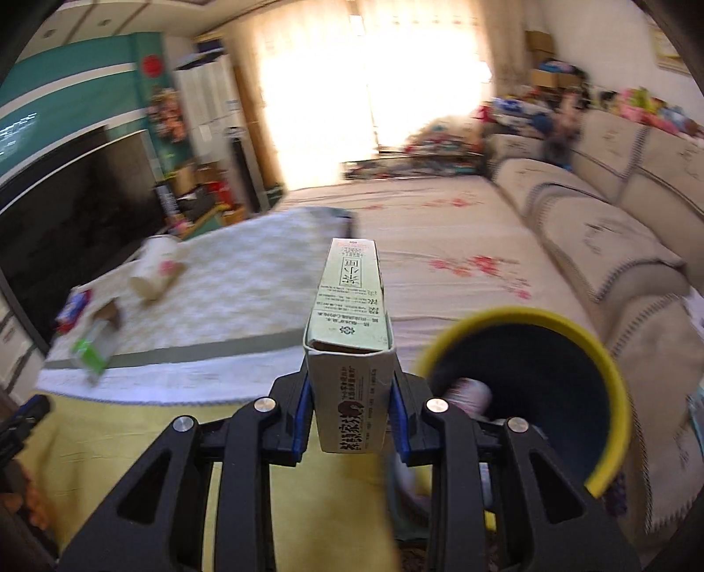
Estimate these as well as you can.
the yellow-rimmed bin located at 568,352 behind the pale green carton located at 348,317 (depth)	13 cm.
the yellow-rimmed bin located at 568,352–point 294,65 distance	298 cm.
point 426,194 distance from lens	184 cm.
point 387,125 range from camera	229 cm.
